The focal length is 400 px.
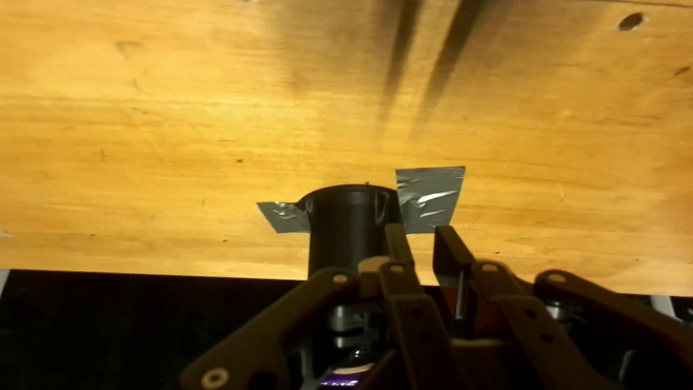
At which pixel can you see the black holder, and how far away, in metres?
(346, 227), 0.301 metres

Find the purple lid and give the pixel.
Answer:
(346, 377)

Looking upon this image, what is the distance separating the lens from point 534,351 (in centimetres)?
8.2

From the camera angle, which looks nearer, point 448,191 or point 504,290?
point 504,290

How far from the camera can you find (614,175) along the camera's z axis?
0.929 feet

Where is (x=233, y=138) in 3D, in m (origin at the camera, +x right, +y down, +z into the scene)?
(-0.073, -0.037, 0.252)

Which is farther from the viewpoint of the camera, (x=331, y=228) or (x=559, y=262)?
(x=559, y=262)

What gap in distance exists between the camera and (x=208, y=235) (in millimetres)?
406

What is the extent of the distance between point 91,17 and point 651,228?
0.45m

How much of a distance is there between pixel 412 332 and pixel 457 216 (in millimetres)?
278

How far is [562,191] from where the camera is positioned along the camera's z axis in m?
0.31

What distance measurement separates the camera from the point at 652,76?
0.20 metres

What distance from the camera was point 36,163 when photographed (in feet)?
0.93

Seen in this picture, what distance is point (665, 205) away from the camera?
0.32 meters

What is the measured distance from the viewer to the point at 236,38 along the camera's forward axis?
0.593ft

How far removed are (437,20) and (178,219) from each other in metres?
0.30

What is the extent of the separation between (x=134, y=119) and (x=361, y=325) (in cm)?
19.7

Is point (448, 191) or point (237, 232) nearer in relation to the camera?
point (448, 191)

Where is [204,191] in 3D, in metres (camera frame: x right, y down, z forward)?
(-0.115, -0.005, 0.319)
